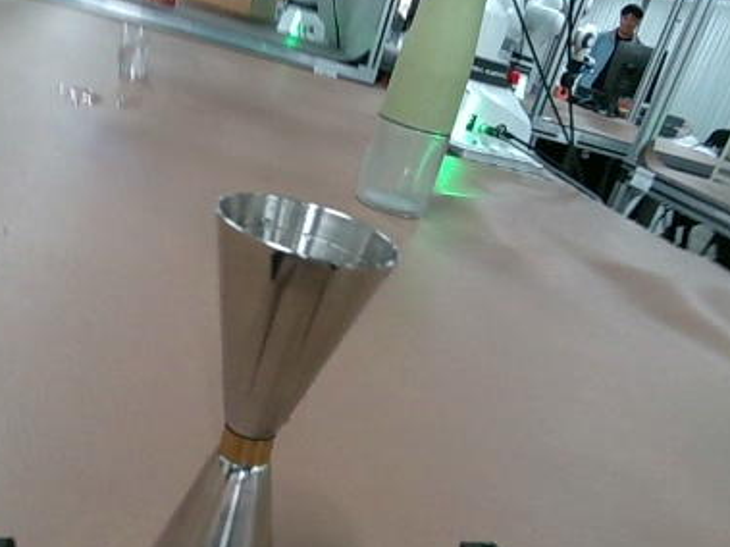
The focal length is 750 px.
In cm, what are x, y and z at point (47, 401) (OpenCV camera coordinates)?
(-12.2, 4.9, 27.5)

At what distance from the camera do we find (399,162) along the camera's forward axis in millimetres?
710

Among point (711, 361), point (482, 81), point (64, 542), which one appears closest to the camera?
point (64, 542)

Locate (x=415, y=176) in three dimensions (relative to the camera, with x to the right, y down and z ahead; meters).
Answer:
(0.046, -0.092, 0.715)

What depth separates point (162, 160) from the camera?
2.136 ft

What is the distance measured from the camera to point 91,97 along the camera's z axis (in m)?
0.818

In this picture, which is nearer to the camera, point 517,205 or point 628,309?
point 628,309

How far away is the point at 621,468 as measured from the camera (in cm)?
37.6

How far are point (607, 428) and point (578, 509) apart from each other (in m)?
0.096

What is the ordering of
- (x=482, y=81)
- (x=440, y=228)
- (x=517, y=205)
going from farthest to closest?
(x=482, y=81) → (x=517, y=205) → (x=440, y=228)

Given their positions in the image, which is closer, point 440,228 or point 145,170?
point 145,170

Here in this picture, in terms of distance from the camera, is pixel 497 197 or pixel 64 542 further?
pixel 497 197

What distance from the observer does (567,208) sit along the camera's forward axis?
104.7 centimetres

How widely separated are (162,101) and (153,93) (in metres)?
0.032

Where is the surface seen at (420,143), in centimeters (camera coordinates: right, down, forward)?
(5.0, -12.1, 70.1)

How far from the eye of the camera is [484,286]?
59.1 centimetres

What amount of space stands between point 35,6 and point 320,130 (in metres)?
0.827

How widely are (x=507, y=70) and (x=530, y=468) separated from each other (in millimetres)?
975

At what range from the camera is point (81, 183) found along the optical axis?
52.7 centimetres

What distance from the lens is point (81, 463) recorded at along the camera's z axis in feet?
0.819

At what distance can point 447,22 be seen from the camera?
67.0cm

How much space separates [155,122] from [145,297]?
449 millimetres

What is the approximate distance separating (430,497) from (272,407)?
0.124 m
